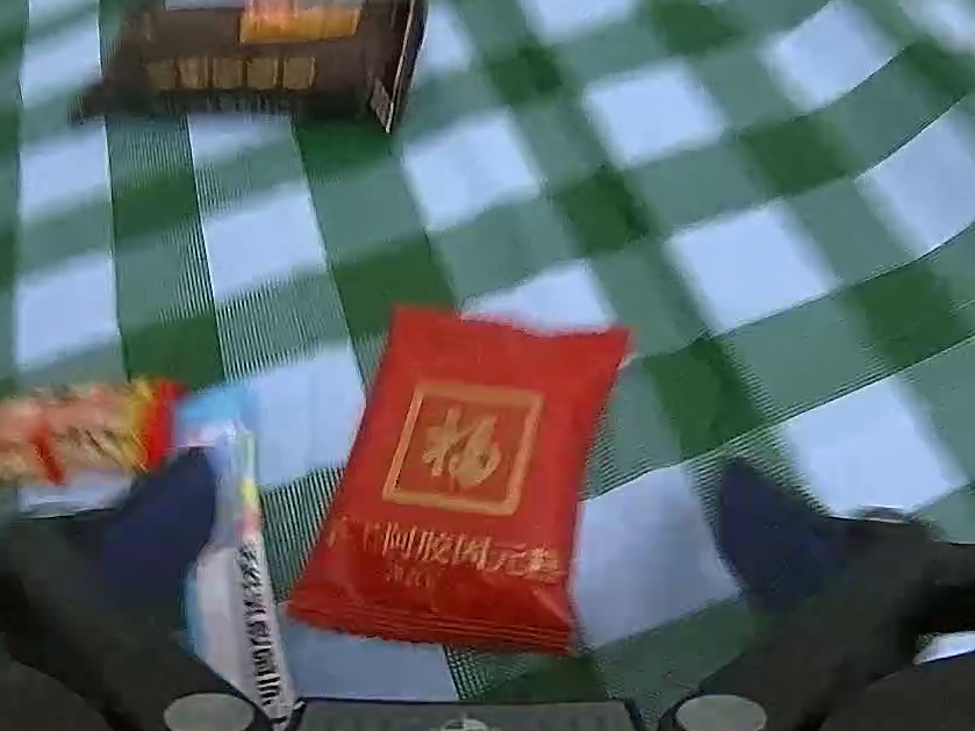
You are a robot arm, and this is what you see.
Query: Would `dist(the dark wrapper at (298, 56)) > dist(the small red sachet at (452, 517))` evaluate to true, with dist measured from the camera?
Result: Yes.
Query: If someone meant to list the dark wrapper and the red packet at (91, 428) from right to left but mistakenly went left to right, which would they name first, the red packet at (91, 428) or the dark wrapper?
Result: The red packet.
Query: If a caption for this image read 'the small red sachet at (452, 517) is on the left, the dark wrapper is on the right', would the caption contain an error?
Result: Yes.
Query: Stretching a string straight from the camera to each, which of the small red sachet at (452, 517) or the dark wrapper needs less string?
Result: The small red sachet.
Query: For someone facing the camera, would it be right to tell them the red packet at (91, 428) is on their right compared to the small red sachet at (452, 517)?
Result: Yes.
